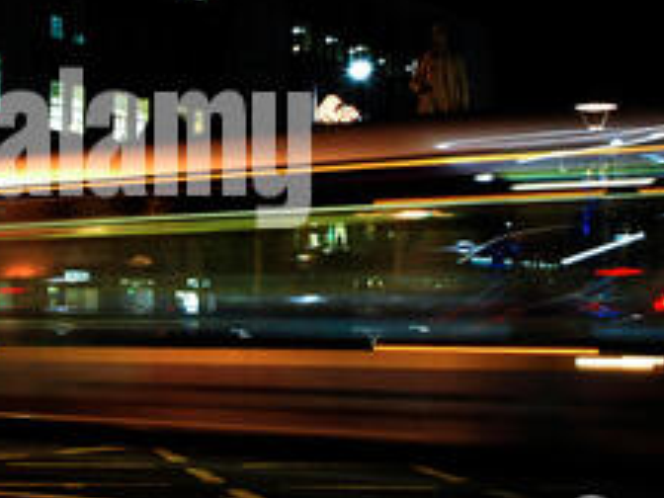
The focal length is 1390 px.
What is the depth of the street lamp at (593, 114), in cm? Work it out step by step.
Endpoints: (573, 109), (618, 109)
True size ≈ 35.6 cm
Size in the image = 618 - 573 = 45 px
Depth = focal length × true size / size in the image = 1390 × 35.6 / 45 = 1099.6 cm
